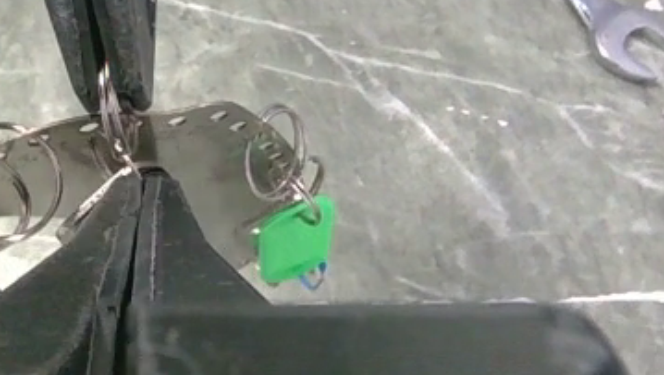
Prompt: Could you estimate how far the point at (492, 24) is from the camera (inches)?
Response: The point at (492, 24) sits about 19.8 inches away.

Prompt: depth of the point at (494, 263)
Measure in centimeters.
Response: Somewhere near 44.3 centimeters.

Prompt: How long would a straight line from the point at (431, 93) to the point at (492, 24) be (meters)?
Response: Roughly 0.065 meters.

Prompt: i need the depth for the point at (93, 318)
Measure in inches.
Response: Depth: 3.2 inches.

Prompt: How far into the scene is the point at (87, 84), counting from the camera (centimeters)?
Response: It's 13.2 centimeters away.

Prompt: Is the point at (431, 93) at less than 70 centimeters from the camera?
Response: yes

